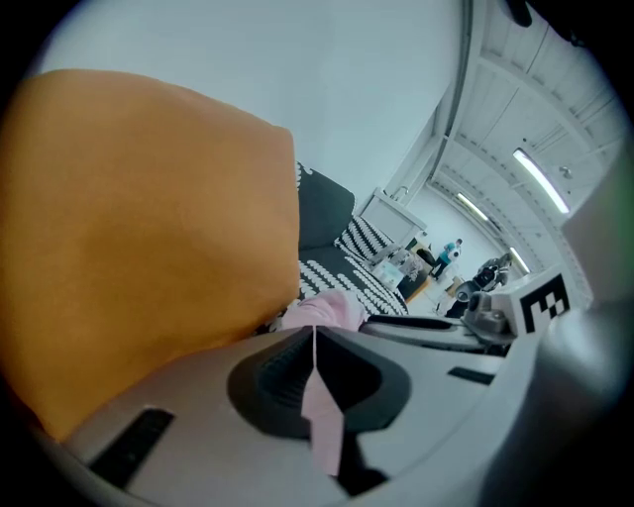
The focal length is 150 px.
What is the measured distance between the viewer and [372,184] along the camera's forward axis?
99.0 cm

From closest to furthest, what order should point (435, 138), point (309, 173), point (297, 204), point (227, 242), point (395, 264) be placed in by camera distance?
point (227, 242) → point (297, 204) → point (309, 173) → point (395, 264) → point (435, 138)

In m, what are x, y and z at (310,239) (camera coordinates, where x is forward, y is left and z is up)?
(0.600, 0.025, 0.058)

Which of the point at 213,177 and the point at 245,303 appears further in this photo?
the point at 245,303

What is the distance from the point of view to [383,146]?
727mm

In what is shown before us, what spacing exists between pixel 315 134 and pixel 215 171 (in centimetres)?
42.0

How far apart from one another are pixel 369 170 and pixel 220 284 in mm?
955

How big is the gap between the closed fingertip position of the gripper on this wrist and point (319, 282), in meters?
0.35

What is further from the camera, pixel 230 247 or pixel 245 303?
pixel 245 303

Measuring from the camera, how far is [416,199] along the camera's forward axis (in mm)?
4310

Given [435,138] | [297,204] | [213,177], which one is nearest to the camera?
[213,177]

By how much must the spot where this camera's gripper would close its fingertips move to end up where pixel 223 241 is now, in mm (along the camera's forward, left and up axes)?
(29, 104, 66)

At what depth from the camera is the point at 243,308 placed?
0.590 feet

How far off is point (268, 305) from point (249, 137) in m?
0.24

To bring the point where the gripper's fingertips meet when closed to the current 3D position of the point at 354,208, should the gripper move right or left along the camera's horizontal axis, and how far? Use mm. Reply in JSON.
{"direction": "right", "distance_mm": 202}

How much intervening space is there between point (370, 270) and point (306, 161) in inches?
21.97

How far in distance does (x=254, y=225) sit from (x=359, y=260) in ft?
2.16

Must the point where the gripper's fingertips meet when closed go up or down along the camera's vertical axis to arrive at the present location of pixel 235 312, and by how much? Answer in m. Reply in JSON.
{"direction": "down", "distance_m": 0.022}

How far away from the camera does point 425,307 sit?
1.92m

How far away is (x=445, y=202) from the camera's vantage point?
3.87 metres

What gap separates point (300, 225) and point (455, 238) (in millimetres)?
5675

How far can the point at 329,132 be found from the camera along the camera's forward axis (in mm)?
427

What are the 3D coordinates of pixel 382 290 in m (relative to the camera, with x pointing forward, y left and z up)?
(0.617, -0.291, -0.164)

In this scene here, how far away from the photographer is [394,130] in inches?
26.82

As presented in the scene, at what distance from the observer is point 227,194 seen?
0.447 ft

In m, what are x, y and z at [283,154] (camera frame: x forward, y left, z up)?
(0.212, 0.053, 0.159)

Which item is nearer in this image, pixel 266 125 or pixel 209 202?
pixel 209 202
